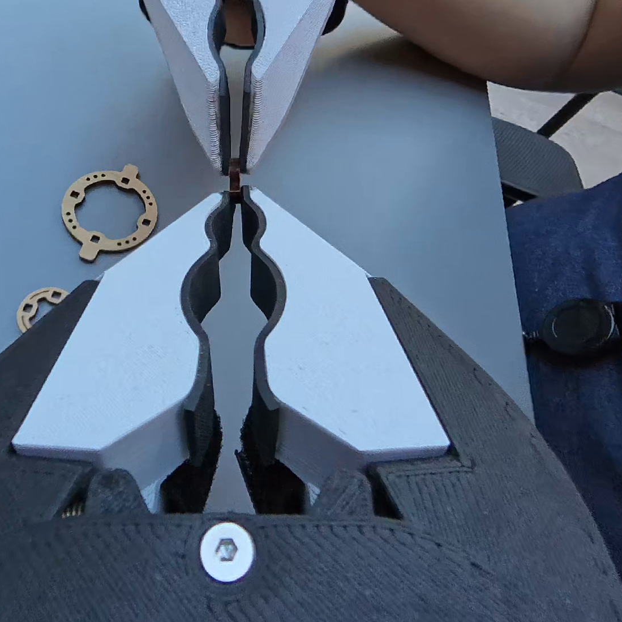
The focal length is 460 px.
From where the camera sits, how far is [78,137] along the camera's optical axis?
0.190 metres

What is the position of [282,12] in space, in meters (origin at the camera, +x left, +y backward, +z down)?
(0.009, -0.118, -0.086)

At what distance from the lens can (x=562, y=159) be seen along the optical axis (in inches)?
20.67

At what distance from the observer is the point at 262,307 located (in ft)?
0.364

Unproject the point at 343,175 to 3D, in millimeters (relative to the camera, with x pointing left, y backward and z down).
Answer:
(-15, -253, -79)

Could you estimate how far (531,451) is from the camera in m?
0.074

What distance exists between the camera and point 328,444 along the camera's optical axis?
0.071 meters

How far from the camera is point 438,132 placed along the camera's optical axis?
0.987 feet

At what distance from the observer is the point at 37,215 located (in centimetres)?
17.2

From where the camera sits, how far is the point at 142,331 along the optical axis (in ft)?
0.267

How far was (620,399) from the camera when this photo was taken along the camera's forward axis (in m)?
0.244

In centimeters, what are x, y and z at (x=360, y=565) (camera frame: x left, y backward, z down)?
(-0.4, -5.6, 2.6)
